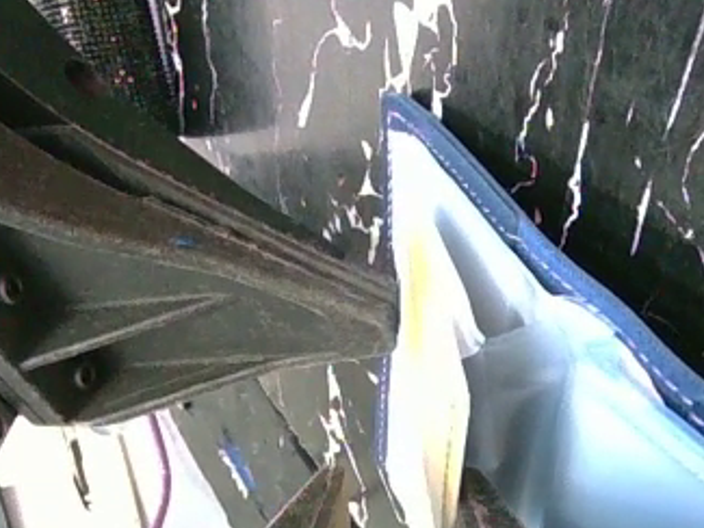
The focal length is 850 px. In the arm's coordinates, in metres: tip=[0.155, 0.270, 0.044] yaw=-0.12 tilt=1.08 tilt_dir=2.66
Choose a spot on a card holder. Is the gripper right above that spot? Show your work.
Card holder: at (633, 468)
Spot straight below the gripper: (424, 477)
Gap right in the image ≈ 0.040 m
Gap up in the image ≈ 0.026 m
Image right, in the arm's axes = (cos(yaw), sin(yaw)) = (cos(-0.12), sin(-0.12)) = (0.993, -0.120)
Image up, in the arm's axes = (-sin(yaw), cos(yaw)) = (0.120, 0.993)
Move = gap right × image right + gap up × image up = 0.040 × (0.993, -0.120) + 0.026 × (0.120, 0.993) = (0.043, 0.021) m
New position = tip + move = (0.155, 0.270) + (0.043, 0.021) = (0.198, 0.291) m
Distance to move = √(0.043² + 0.021²) = 0.048 m
Lined up (within 0.02 m)? 0.048 ≥ 0.02, so no
